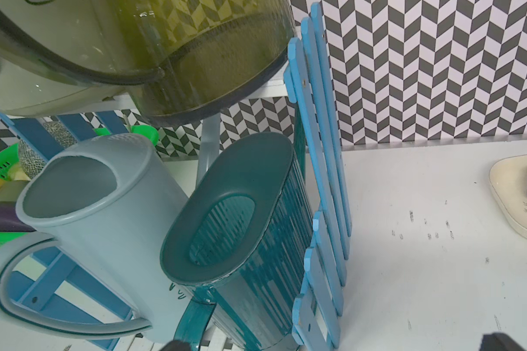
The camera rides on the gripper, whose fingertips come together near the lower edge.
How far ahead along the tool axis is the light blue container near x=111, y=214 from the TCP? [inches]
About 4.9 inches along the axis.

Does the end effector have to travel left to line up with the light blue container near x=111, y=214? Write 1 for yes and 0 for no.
1

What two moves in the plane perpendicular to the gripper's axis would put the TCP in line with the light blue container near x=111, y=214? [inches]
Move 5.9 inches left and 1.5 inches down.

